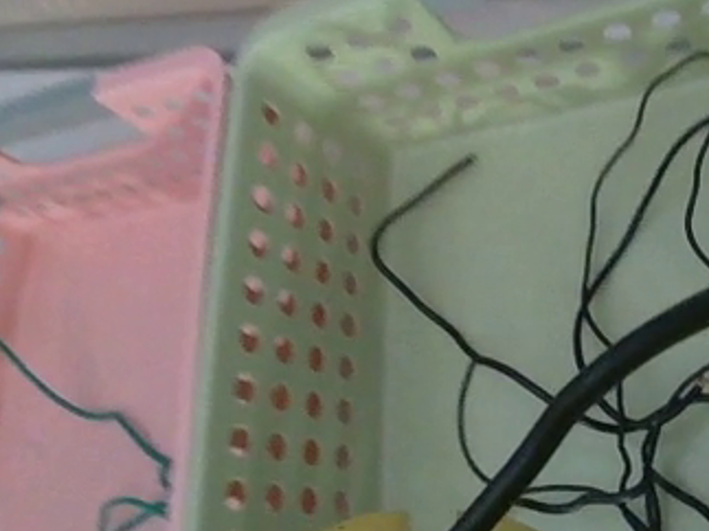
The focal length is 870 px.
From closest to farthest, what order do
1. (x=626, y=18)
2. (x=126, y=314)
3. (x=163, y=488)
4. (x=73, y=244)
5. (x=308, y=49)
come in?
1. (x=626, y=18)
2. (x=308, y=49)
3. (x=163, y=488)
4. (x=126, y=314)
5. (x=73, y=244)

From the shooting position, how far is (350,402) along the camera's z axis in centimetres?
29.2

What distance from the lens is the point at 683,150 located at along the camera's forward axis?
26.6 cm

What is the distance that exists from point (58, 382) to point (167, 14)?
7.91 inches

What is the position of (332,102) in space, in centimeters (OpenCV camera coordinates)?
(-0.7, -5.6, 29.8)

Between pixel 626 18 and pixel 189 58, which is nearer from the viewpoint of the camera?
pixel 626 18

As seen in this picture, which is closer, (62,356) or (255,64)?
(255,64)

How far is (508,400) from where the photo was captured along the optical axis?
10.89 inches

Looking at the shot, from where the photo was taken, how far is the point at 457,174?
31.3cm

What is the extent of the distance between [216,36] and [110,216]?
0.10 metres

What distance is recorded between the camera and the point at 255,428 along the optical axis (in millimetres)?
256

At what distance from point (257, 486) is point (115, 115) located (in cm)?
15.1

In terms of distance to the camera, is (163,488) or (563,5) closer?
(563,5)

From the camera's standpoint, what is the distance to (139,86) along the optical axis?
30.4cm

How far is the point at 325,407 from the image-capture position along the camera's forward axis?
281mm

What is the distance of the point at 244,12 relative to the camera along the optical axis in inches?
17.00

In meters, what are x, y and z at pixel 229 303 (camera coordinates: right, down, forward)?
(-0.036, 0.011, 0.255)

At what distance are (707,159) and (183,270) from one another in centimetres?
22.1

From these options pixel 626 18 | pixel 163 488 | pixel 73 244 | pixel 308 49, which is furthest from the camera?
pixel 73 244

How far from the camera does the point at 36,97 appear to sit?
33.4cm

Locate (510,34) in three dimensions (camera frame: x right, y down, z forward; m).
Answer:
(0.048, -0.071, 0.261)

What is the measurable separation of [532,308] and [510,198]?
0.04 m
